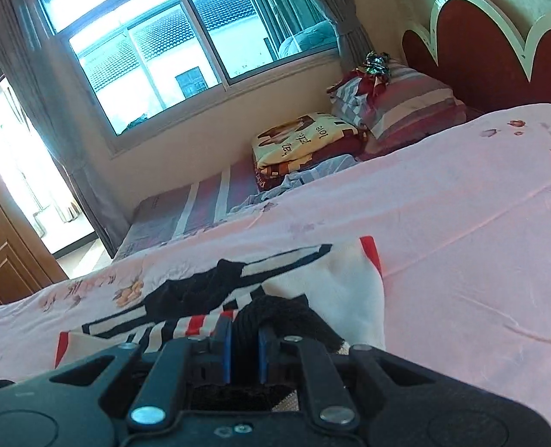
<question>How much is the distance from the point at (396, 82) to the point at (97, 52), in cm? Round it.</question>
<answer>183 cm.</answer>
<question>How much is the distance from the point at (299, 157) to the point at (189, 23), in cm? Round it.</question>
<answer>119 cm.</answer>
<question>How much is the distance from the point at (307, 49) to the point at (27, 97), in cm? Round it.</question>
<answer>180 cm.</answer>
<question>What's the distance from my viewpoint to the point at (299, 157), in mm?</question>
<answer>1328 mm.</answer>
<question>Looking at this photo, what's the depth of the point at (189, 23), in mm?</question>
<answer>1650 mm.</answer>
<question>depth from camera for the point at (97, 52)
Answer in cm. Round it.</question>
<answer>168 cm.</answer>
